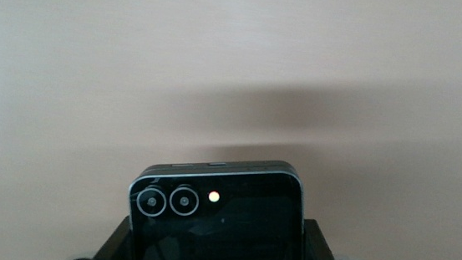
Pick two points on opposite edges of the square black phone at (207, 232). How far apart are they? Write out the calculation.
Actual size ≈ 7.1 cm
Endpoints: (132, 232), (303, 232)
Size in the image = 303 − 132 = 171 px
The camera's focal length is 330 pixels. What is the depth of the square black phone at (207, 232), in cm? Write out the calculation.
Distance = focal length × actual size / size in the image = 330 × 7.1 / 171 = 13.7 cm
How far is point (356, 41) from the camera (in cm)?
21.3
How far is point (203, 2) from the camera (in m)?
0.217
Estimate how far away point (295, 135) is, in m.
0.225
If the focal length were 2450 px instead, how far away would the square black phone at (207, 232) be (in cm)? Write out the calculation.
Distance = focal length × actual size / size in the image = 2450 × 7.1 / 171 = 101.7 cm
